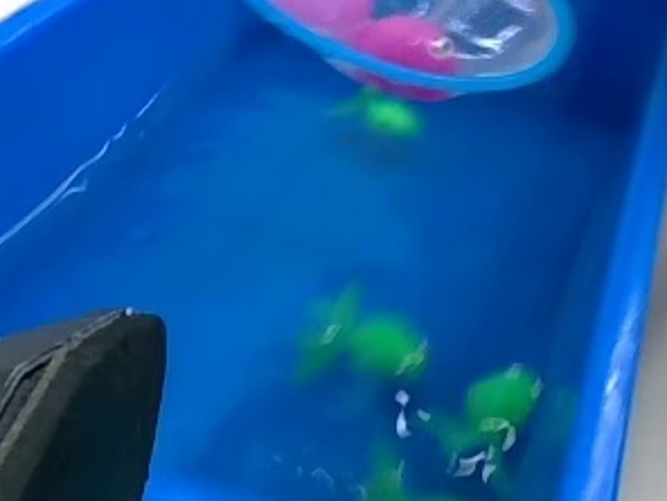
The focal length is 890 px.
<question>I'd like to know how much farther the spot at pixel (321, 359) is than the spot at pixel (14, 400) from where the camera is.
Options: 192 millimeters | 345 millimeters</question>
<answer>192 millimeters</answer>
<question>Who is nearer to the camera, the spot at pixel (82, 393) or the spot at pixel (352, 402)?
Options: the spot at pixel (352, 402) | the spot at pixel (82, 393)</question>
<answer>the spot at pixel (82, 393)</answer>
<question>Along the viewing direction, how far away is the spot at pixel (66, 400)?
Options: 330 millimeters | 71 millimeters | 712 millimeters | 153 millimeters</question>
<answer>71 millimeters</answer>
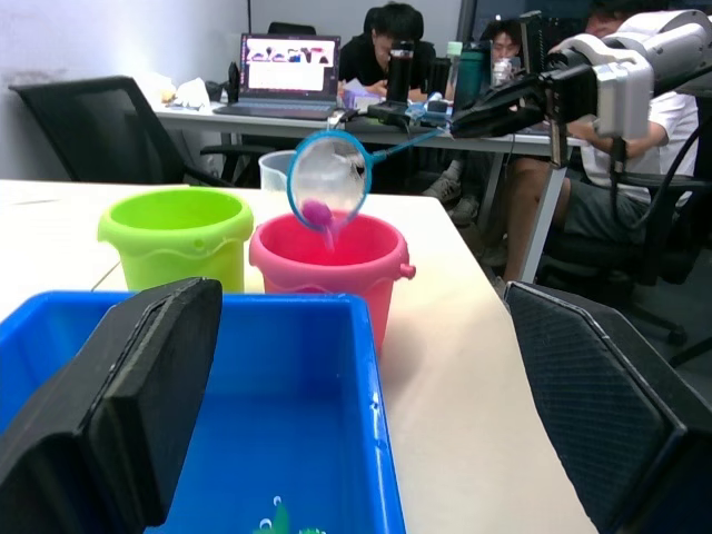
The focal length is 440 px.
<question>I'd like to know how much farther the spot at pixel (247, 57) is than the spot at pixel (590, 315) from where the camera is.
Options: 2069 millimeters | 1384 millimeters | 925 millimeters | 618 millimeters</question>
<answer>1384 millimeters</answer>
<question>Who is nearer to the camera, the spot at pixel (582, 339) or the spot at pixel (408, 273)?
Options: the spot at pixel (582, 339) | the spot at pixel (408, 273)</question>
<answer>the spot at pixel (582, 339)</answer>
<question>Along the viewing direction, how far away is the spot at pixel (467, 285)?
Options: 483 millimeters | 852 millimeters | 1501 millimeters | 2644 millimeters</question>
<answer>483 millimeters</answer>
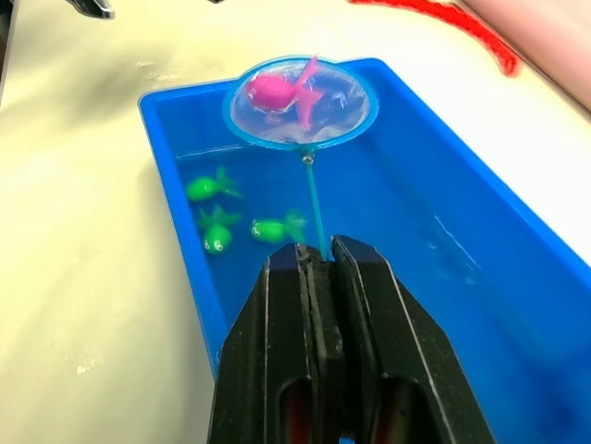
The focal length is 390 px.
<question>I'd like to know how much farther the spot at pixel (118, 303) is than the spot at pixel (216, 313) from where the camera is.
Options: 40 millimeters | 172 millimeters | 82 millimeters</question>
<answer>82 millimeters</answer>
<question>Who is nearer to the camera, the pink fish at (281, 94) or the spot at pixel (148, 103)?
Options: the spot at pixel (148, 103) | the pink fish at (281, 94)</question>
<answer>the pink fish at (281, 94)</answer>
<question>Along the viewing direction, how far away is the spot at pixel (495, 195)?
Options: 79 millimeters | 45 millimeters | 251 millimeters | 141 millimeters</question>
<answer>251 millimeters</answer>
